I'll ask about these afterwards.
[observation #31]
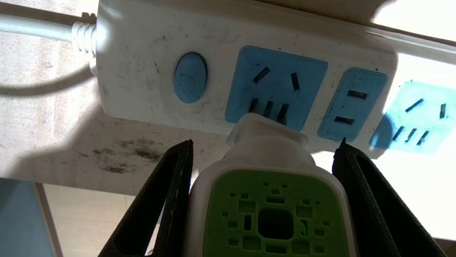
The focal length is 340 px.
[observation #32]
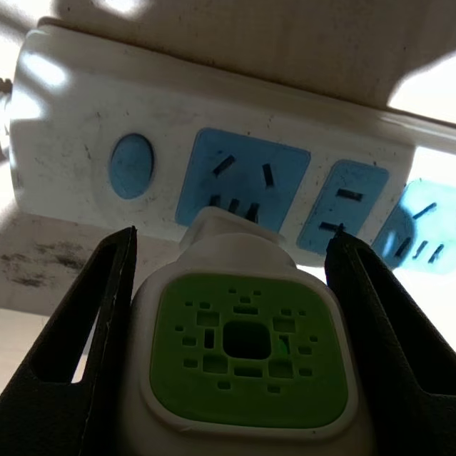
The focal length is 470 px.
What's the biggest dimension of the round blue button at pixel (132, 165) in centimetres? Approximately 2.1 cm.
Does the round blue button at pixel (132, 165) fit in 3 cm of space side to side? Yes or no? yes
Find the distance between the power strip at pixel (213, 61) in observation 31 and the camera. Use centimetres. 13.7 cm from the camera.
